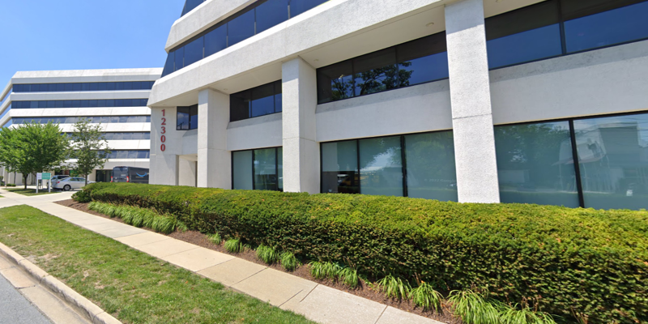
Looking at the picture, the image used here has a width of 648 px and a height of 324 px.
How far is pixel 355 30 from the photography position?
7953mm

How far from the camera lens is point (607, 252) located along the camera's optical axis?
9.16 feet

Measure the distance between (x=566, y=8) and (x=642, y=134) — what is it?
3665 mm

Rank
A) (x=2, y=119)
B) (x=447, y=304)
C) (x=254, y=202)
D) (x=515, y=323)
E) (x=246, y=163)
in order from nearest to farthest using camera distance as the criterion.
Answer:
(x=515, y=323), (x=447, y=304), (x=254, y=202), (x=246, y=163), (x=2, y=119)

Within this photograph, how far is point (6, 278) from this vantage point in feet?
15.9

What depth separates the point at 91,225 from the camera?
8820 mm

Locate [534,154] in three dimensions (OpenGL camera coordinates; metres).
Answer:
(5.64, 0.21, -6.58)

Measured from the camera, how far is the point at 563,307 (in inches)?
116

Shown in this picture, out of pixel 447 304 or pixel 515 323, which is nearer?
pixel 515 323

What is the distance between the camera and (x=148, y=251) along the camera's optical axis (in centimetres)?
619

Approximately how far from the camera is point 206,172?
11.9m

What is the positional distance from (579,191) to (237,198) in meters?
8.78

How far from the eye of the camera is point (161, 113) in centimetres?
1539

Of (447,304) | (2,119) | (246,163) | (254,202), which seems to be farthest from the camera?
(2,119)

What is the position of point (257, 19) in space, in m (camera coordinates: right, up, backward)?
(-2.99, 6.37, -10.98)

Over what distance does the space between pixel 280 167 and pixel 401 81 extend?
6.22m

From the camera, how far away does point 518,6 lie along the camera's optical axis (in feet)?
22.6

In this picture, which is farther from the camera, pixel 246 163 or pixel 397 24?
pixel 246 163

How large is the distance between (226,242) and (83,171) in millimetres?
34720

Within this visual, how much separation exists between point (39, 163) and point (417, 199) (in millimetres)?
37804

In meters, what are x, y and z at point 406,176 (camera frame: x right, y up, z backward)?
(2.72, -0.47, -8.10)

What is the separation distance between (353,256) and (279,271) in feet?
5.60

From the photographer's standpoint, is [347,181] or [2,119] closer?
[347,181]
